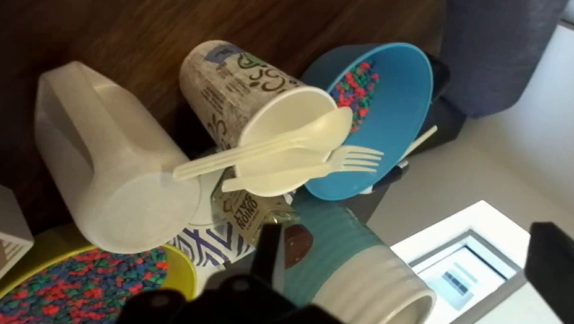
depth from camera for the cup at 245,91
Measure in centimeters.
31.0 centimeters, roughly.

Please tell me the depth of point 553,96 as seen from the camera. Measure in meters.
Point 553,96 sits about 1.596 meters away.

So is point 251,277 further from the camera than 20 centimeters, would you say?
no

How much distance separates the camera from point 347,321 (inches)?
17.0 inches from the camera.

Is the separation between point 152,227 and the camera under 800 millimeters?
yes

